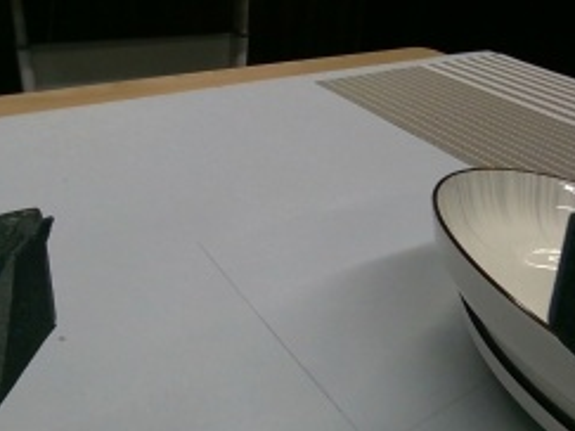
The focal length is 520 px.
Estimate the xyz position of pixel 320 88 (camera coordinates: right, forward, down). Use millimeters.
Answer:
(31, 497, -122)

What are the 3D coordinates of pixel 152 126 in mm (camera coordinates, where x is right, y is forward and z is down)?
(-105, 391, -69)

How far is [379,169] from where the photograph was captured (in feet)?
1.200

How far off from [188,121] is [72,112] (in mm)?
94

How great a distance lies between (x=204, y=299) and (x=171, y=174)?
120 millimetres

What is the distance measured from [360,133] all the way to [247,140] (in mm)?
94

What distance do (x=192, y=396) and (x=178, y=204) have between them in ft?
0.444

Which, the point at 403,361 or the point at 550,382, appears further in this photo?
the point at 403,361

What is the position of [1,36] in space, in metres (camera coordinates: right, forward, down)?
(-0.837, 1.428, -0.523)

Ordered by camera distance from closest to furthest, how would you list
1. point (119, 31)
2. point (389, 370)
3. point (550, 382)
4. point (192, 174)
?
point (550, 382) → point (389, 370) → point (192, 174) → point (119, 31)

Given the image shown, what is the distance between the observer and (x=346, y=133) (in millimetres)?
413

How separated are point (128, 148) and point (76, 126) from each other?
5.5 centimetres

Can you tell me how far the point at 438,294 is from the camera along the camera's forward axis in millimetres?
258

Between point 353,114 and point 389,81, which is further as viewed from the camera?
point 389,81

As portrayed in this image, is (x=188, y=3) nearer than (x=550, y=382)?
No

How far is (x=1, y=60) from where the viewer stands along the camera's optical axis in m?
1.457

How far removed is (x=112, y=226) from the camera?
27.6cm

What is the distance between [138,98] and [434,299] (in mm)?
303

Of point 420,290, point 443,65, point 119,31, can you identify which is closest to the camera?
point 420,290

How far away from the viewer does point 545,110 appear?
495 mm

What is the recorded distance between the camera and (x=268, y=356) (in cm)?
21.3

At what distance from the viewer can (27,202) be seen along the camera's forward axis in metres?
0.286

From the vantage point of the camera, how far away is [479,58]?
0.634m
